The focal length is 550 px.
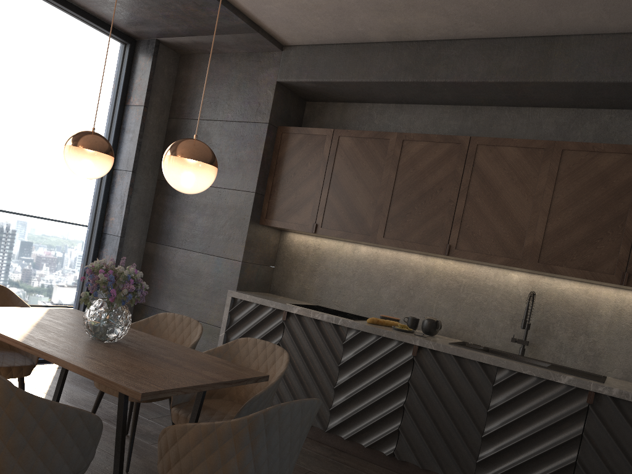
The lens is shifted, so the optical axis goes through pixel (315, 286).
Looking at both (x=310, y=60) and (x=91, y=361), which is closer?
(x=91, y=361)

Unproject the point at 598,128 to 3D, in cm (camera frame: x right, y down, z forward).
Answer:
(197, -110, 379)

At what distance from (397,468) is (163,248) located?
292 centimetres

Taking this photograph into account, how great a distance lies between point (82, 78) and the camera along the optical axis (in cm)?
468

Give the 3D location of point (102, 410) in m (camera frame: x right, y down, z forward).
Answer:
(-1.52, 0.87, 3.87)

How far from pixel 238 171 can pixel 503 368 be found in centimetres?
273

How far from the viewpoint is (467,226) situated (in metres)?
3.86

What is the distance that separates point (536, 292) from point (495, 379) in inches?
32.8

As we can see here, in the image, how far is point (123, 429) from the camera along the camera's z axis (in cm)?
216

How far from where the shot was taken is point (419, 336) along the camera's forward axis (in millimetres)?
3873

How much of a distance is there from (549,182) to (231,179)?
2.59 meters

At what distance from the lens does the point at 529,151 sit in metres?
3.68

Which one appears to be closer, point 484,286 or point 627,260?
point 627,260

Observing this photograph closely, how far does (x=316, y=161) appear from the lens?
4.52 meters

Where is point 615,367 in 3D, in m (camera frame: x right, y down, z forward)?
(2.00, 0.54, 3.65)

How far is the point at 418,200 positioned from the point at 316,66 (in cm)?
142

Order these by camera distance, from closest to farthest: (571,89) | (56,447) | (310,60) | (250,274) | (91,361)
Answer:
(56,447)
(91,361)
(571,89)
(310,60)
(250,274)

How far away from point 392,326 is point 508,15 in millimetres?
2164

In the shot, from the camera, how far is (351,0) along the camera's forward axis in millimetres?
3585

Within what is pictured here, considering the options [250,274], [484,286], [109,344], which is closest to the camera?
[109,344]

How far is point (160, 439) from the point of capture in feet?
6.54

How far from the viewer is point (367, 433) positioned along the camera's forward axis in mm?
3914

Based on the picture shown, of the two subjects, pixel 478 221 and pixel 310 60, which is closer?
pixel 478 221
